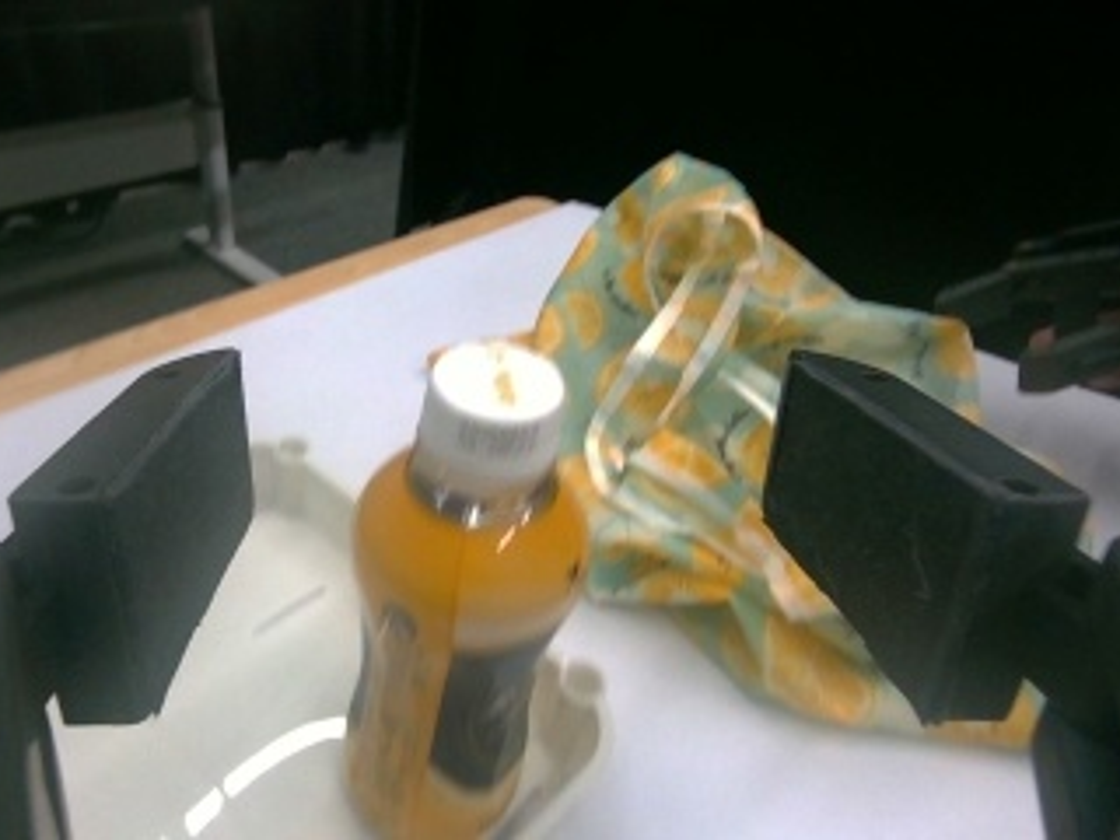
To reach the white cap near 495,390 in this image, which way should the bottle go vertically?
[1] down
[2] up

2

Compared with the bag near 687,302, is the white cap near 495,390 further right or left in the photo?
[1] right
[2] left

2

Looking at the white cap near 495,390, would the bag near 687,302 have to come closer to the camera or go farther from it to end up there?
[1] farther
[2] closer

2

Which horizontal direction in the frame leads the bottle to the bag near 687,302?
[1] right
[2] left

1

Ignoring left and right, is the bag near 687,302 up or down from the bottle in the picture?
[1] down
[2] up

2

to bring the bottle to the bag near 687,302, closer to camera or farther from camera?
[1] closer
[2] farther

2

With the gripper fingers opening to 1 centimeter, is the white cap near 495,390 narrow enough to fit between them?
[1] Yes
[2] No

2

